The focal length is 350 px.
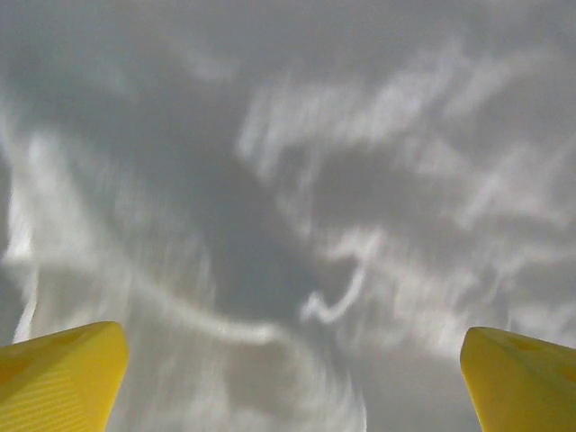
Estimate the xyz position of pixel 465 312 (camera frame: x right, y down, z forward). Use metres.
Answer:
(0.084, 0.046, 0.164)

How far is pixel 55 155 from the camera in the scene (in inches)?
4.19

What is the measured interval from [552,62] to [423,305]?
0.118 meters

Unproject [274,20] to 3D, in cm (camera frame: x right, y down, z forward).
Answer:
(-0.4, -6.5, 11.5)

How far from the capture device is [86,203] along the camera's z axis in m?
0.111

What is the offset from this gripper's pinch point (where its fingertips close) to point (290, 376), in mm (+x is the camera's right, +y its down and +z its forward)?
(0, 33, 52)

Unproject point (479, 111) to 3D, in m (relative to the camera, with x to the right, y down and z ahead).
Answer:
(0.079, -0.043, 0.143)

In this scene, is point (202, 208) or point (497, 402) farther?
point (202, 208)

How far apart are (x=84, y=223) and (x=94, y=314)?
3.2 cm

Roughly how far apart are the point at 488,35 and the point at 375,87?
0.053 m

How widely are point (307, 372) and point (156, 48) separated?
13.4 cm

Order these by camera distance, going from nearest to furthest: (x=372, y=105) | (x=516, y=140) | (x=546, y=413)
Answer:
1. (x=546, y=413)
2. (x=372, y=105)
3. (x=516, y=140)

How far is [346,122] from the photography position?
12.9 cm

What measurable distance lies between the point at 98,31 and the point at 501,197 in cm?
16.8

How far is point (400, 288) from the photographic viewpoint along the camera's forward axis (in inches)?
5.96

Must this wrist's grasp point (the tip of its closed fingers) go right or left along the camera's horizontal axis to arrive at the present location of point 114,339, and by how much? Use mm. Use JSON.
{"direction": "left", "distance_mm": 45}

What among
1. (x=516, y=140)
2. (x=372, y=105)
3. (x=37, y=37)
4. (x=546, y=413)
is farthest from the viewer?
(x=516, y=140)

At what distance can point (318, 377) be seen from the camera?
0.490 ft

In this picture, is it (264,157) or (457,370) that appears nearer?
(264,157)

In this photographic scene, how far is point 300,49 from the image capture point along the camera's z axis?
11.9 centimetres

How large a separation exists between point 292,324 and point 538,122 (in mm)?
138

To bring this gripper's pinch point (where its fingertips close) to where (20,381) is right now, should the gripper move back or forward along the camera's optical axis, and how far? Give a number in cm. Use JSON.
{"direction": "back", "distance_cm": 3.0}

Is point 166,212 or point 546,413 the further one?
point 166,212

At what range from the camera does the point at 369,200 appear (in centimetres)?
13.8

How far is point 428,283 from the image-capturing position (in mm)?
155

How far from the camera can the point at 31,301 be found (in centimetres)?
11.3

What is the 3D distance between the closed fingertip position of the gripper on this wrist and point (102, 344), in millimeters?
47
